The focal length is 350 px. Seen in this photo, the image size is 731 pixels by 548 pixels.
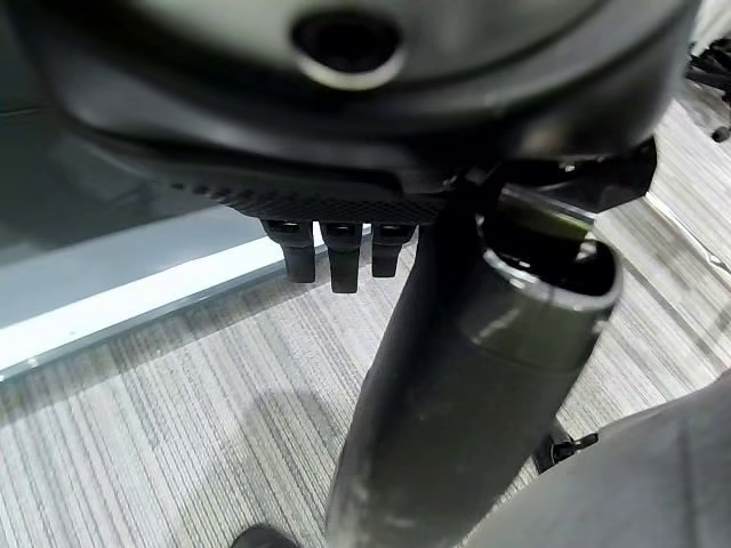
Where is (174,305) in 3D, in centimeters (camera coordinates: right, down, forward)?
(-24.2, 2.1, 40.9)

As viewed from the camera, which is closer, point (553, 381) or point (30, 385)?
point (553, 381)

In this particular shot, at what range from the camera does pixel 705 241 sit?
37.64 inches

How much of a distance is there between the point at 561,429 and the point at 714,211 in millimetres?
965

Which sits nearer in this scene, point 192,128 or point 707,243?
point 192,128

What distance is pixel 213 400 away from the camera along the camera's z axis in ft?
1.579

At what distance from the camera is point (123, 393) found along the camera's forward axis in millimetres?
457

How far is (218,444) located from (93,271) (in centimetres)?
25.8

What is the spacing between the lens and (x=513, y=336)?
63mm

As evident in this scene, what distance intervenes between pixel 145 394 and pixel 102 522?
144 millimetres

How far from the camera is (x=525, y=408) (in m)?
0.071

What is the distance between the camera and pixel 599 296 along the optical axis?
0.063 metres

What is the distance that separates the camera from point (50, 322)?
34.2 centimetres

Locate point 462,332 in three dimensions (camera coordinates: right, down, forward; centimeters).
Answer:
(1.6, 0.9, 6.7)

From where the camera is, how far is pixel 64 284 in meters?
0.358

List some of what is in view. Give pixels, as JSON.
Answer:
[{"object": "striped floor", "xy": [147, 433]}]

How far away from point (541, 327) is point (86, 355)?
0.586 m

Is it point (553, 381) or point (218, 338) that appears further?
point (218, 338)
